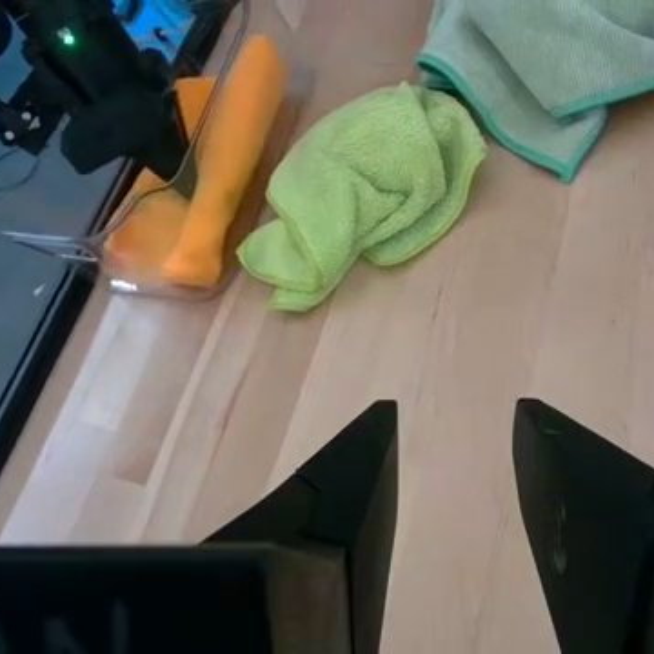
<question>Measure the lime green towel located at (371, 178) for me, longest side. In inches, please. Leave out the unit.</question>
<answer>7.1</answer>
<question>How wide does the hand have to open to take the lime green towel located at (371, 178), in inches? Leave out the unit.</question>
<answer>4.3</answer>
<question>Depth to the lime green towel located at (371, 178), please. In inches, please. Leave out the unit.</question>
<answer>14.8</answer>
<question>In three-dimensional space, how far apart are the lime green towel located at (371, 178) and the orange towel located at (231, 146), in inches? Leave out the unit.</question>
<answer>5.4</answer>
